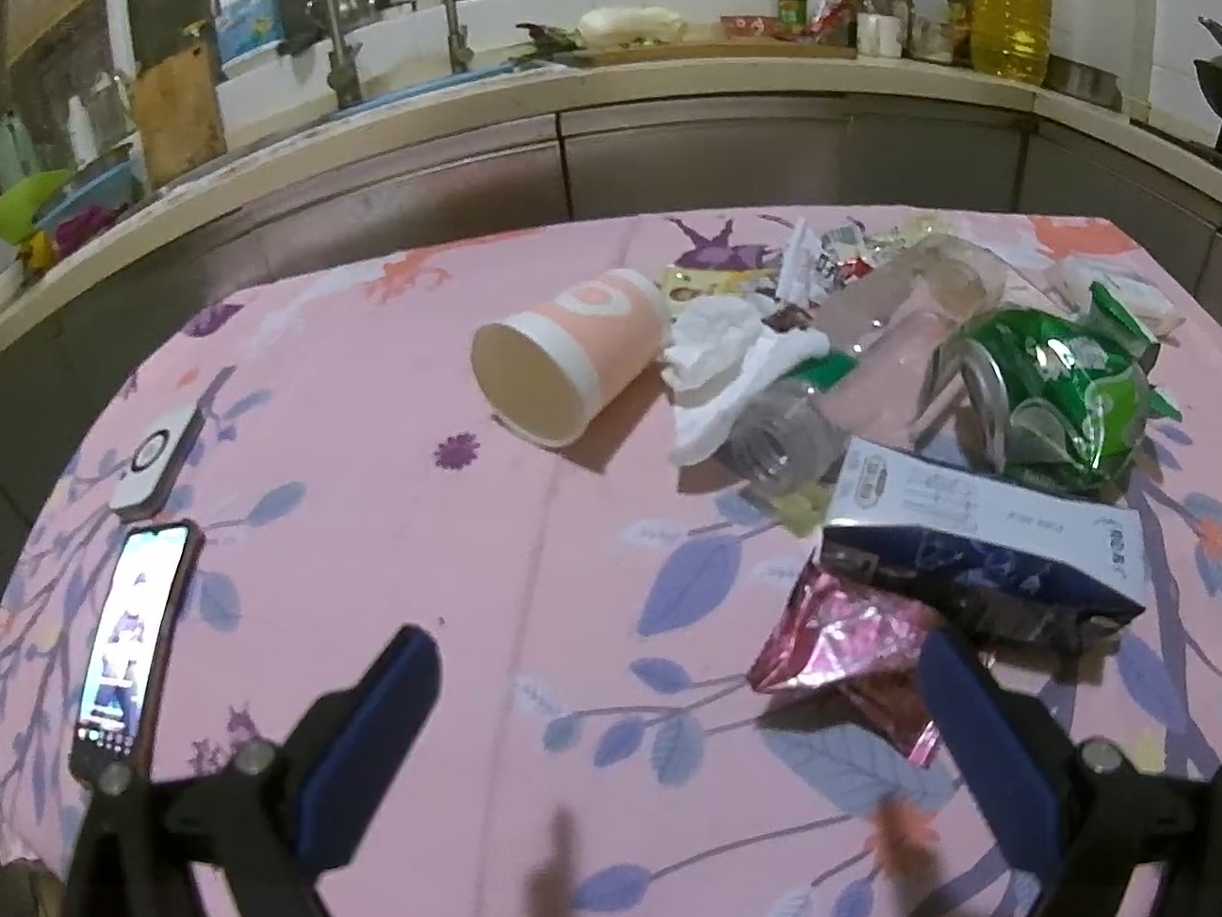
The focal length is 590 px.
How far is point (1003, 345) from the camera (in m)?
0.217
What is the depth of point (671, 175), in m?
0.629
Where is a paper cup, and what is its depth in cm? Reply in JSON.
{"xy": [549, 366], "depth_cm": 23.4}
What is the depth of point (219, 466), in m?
0.287
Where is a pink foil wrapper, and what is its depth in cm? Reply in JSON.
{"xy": [853, 638], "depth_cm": 16.7}
